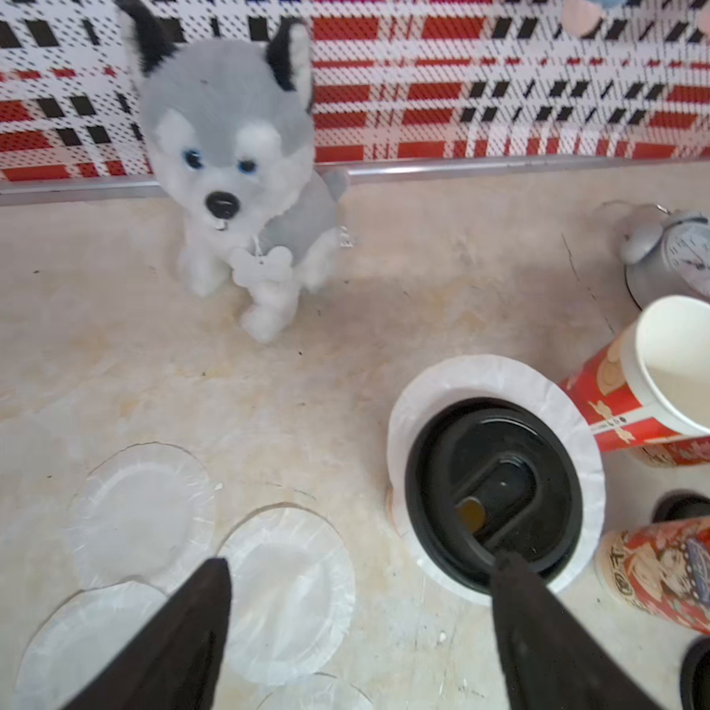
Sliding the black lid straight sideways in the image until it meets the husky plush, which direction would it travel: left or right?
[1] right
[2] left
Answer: 2
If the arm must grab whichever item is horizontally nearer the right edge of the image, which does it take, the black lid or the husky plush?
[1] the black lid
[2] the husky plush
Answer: 1
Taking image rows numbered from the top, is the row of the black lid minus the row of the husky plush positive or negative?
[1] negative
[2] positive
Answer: 2
